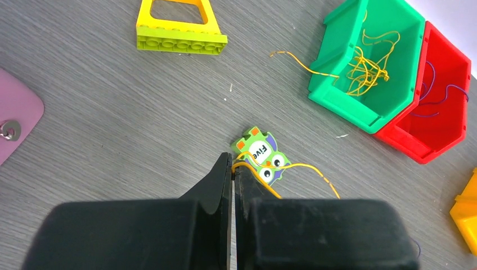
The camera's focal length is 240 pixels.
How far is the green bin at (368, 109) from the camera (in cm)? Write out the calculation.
Actual size ≈ 13.2 cm
Edge pixels: (317, 55), (416, 71)
Size in the image = √((416 − 317)² + (71 − 55)²) = 100 px
Depth = focal length × actual size ÷ size in the image = 240 × 13.2 ÷ 100 = 31.7 cm
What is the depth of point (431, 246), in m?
0.41
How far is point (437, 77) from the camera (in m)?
0.42
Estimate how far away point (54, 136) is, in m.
0.23
